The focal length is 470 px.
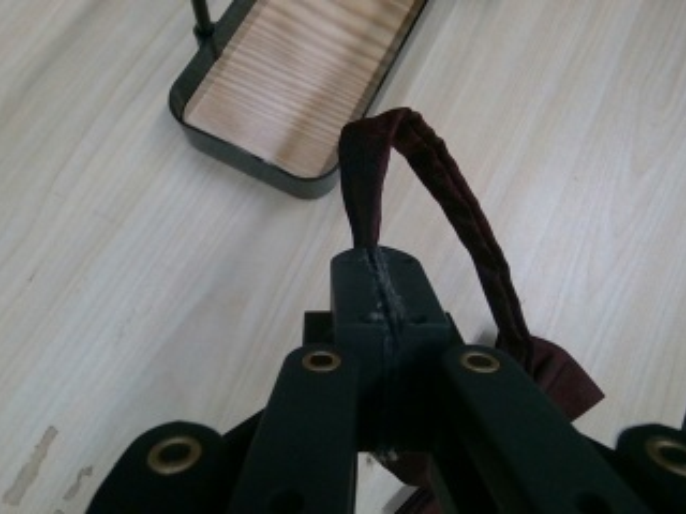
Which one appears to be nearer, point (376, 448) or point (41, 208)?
point (376, 448)

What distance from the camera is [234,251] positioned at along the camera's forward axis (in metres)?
0.254

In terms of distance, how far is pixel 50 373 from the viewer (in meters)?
0.231

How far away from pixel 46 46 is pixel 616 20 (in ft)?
1.194

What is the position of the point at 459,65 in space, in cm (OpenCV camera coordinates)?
(7.3, -12.1, 29.4)

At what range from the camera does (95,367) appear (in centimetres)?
23.4

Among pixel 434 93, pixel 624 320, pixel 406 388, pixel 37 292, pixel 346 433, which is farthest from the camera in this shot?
pixel 434 93

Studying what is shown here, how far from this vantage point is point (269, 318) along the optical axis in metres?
0.247

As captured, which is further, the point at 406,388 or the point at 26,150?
the point at 26,150

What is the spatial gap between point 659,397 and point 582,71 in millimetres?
200

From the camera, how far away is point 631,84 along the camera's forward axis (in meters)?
0.300

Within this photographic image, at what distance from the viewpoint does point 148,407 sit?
232 mm

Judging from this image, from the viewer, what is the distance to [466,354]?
0.077m

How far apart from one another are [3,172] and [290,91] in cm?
16.8

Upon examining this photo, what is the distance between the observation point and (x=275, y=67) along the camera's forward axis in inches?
10.73

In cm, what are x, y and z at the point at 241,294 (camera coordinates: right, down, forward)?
(-5.5, 2.0, 24.9)

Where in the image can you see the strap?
(455, 202)

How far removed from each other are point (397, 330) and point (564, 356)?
190mm
